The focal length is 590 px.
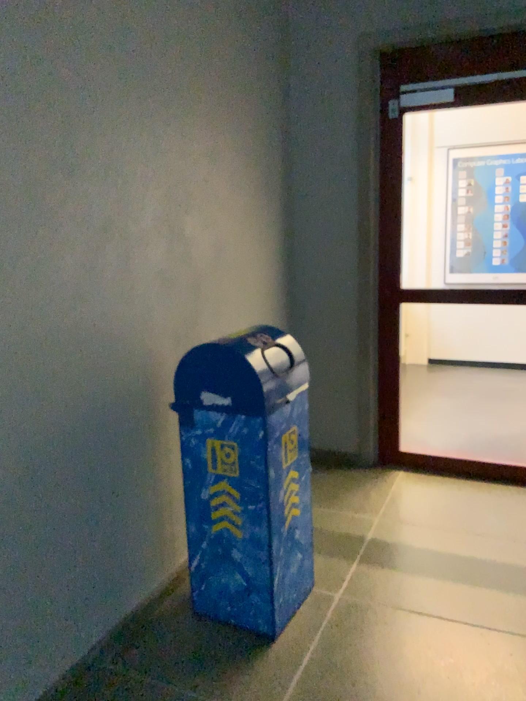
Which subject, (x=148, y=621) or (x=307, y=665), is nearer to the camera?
(x=307, y=665)

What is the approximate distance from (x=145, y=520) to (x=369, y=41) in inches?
105

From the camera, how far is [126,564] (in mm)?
2230

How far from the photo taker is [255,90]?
9.98ft

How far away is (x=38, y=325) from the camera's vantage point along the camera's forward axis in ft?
5.76

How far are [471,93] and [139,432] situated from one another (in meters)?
2.41

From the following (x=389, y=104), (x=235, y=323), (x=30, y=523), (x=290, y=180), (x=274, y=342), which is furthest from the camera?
(x=290, y=180)

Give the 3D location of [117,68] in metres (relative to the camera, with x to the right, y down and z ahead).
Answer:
(-0.49, -0.94, 2.02)

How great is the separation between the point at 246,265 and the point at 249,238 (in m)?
0.14

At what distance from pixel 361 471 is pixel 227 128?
83.2 inches

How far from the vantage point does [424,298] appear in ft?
11.6

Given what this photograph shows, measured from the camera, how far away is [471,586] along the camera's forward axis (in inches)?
94.5

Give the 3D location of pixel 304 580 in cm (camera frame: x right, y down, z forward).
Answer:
(17, 95, 236)

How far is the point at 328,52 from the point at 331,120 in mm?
363

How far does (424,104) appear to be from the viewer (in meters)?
3.16

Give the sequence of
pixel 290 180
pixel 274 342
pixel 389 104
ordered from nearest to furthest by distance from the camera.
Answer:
pixel 274 342
pixel 389 104
pixel 290 180

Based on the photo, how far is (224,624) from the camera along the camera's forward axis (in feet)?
7.33

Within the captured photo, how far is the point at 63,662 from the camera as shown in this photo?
193 cm

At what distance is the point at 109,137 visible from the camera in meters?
2.01

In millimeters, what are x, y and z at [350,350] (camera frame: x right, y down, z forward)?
(536, 47, 3562)

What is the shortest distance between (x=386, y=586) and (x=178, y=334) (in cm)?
135

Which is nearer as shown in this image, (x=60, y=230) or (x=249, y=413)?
(x=60, y=230)
